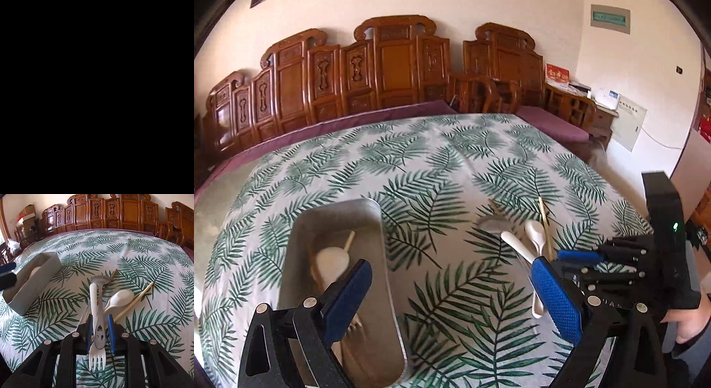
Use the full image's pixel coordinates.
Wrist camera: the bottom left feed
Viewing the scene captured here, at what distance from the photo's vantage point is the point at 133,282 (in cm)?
19.4

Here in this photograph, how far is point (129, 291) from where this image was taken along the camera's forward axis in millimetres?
170

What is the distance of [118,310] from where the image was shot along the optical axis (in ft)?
0.50

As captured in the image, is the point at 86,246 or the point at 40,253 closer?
the point at 40,253

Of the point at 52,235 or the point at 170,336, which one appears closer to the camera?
the point at 170,336

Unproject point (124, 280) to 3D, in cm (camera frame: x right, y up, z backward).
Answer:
(6.2, 2.3, -20.0)

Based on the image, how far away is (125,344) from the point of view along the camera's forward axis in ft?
0.21

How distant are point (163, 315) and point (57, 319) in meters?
0.20

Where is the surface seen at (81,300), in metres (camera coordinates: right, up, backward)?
(-0.030, -0.019, -0.180)

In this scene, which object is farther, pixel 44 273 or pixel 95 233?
pixel 95 233

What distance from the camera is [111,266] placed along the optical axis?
0.24 metres

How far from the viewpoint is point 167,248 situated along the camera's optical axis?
0.32 metres

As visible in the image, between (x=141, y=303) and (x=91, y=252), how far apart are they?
0.794 feet

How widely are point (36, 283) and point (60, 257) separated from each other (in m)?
0.17

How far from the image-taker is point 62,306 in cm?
17.6

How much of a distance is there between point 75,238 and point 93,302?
47.0 centimetres

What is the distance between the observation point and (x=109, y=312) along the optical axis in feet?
0.48
